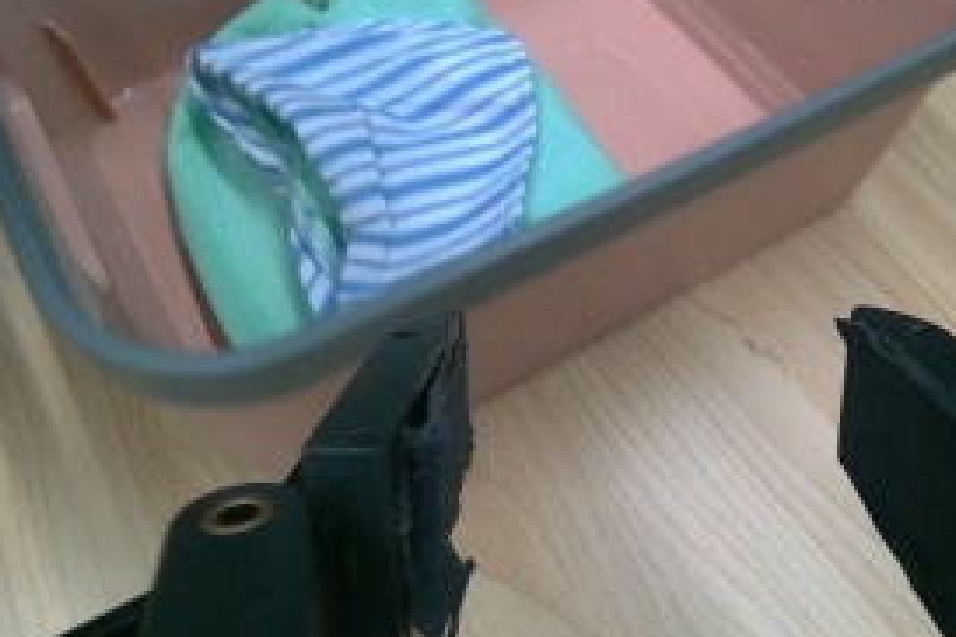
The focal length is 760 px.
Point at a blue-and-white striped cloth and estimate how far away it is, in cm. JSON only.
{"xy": [379, 106], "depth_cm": 25.7}
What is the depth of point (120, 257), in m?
0.225
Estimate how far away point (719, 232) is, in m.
0.235
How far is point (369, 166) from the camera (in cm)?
22.9
